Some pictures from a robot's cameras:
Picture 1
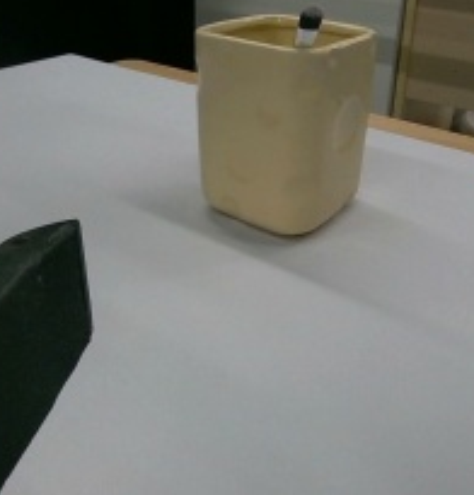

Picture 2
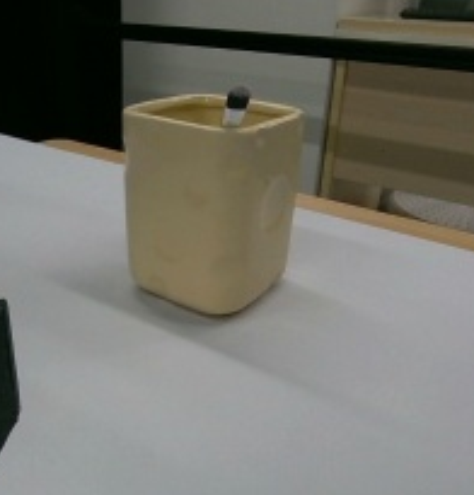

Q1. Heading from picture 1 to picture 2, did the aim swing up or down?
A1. up

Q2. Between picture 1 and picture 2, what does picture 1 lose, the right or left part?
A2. right

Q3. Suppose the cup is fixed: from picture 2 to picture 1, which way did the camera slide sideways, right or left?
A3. left

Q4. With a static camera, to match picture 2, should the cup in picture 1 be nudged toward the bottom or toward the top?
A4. toward the bottom

